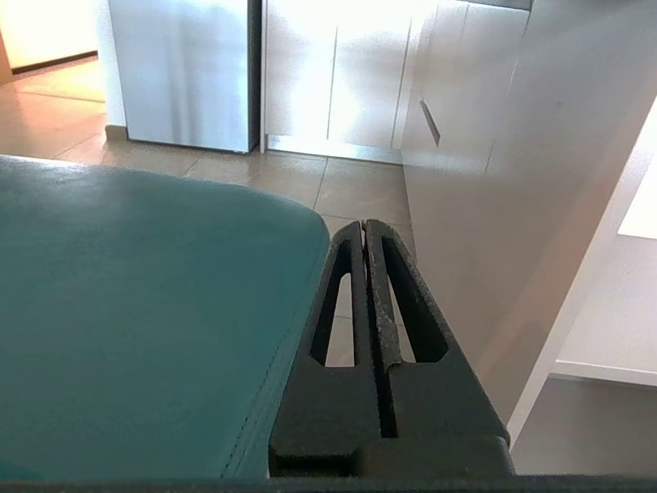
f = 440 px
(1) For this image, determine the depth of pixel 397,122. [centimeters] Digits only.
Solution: 213.1
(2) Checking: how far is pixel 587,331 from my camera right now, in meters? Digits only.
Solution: 0.473
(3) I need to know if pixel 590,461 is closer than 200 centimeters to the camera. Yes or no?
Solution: Yes.
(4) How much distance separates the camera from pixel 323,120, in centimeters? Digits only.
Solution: 218.3
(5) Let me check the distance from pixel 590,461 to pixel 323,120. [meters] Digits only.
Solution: 1.813
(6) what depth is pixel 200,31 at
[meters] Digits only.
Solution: 1.947
